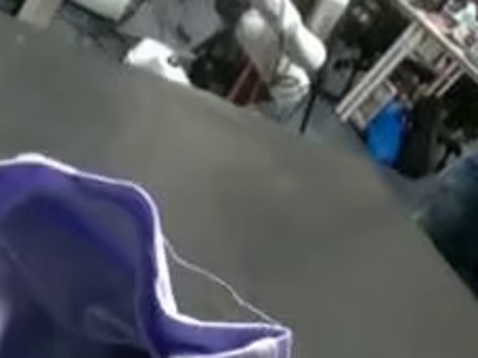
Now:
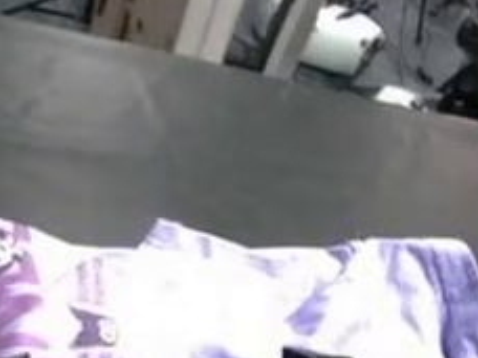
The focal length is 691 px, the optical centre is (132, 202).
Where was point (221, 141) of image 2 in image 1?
out of view
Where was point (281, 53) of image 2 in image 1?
out of view
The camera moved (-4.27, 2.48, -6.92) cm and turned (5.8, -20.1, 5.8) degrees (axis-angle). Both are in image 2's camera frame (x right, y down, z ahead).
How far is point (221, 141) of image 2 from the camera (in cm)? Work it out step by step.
In image 1: out of view, so can't triangulate
Depth by eye: about 53.6 cm
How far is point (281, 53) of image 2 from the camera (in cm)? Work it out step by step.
In image 1: out of view, so can't triangulate
Depth by eye: about 166.5 cm
